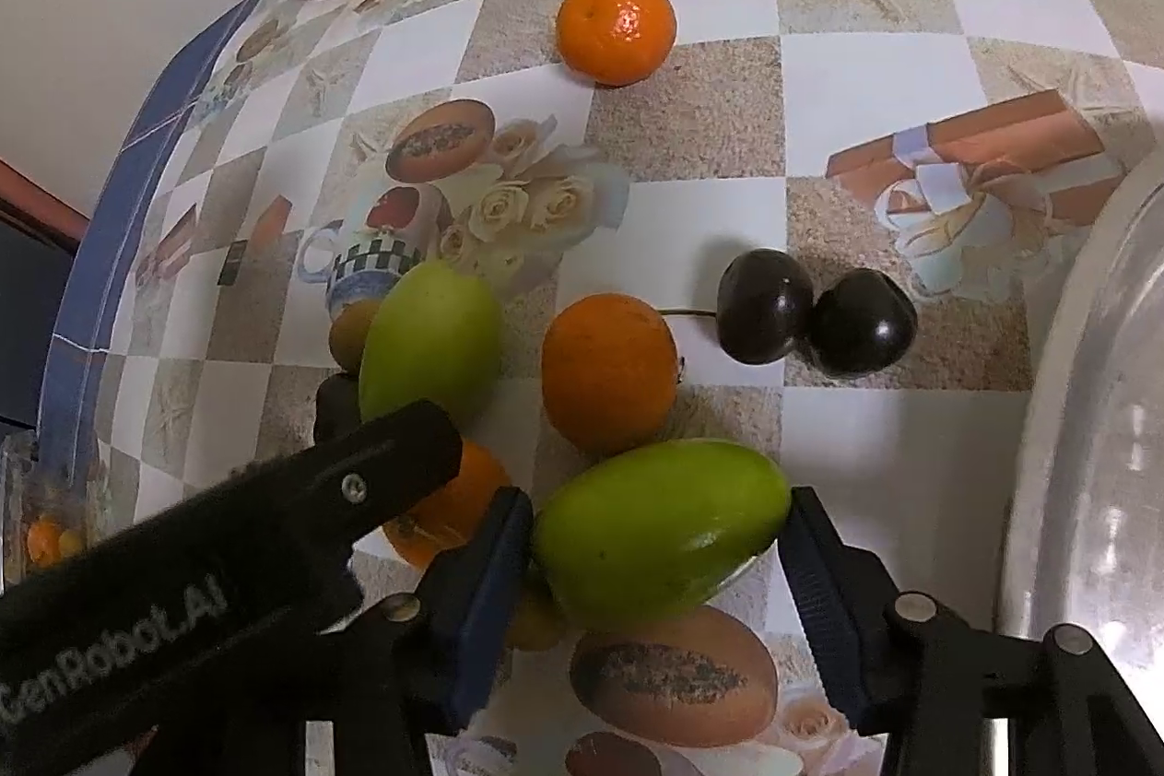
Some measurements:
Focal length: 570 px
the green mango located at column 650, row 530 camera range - 10.2 centimetres
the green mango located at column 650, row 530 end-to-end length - 5.2 centimetres
